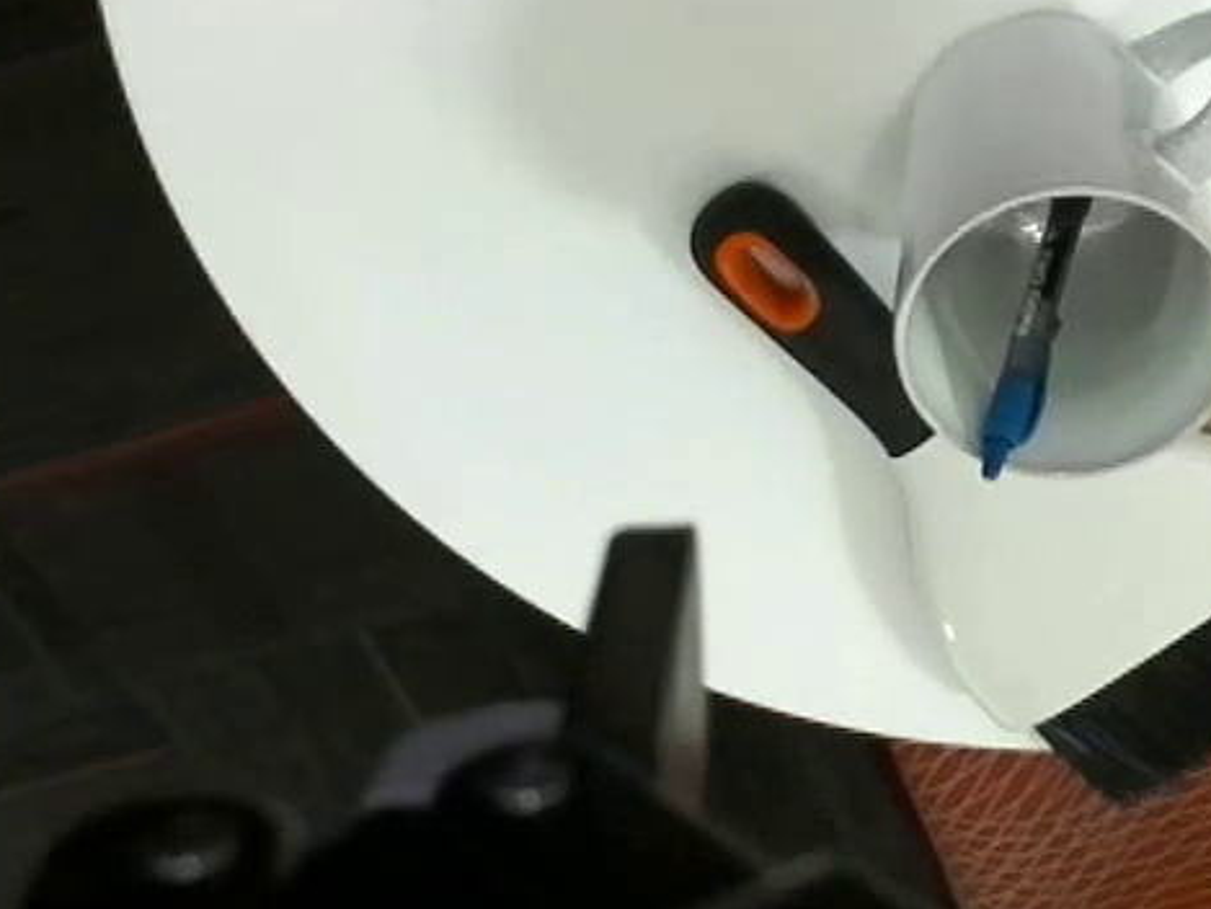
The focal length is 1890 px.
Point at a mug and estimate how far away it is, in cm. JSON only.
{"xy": [1047, 127], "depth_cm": 49.3}
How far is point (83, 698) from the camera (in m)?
1.704
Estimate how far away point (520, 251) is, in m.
0.610
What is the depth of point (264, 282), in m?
0.612
